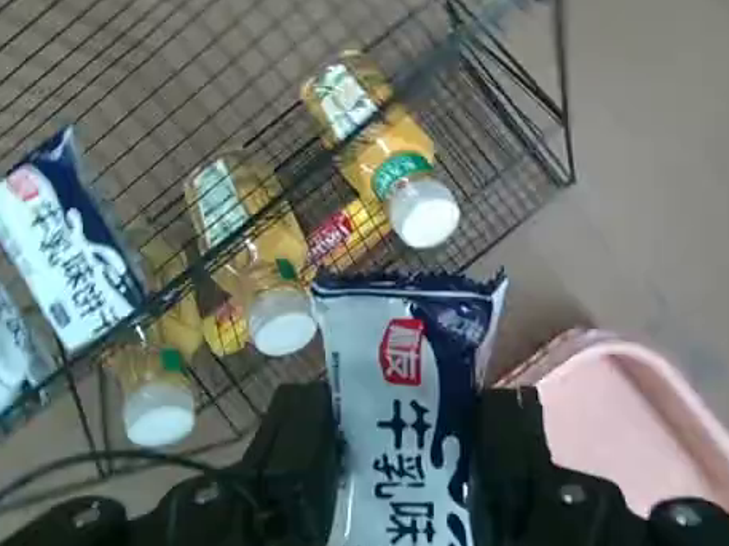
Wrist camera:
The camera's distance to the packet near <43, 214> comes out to 0.26 m.
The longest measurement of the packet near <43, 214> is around 0.08 m.
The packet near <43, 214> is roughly 0.04 m across.
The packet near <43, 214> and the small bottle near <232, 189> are 0.17 m apart.
